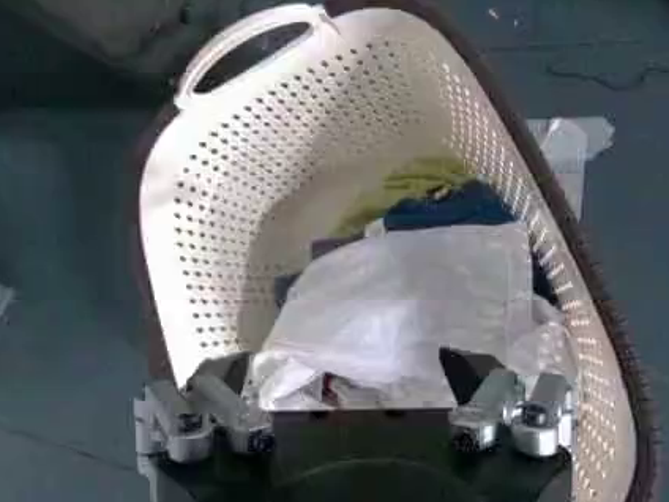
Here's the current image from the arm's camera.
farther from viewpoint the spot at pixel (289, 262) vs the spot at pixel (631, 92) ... the spot at pixel (289, 262)
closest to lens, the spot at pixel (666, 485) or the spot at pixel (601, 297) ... the spot at pixel (601, 297)
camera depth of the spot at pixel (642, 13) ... 13.8 in
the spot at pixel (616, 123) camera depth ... 13.9 in
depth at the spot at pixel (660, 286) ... 13.3 in
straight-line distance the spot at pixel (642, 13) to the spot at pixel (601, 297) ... 9.2 in
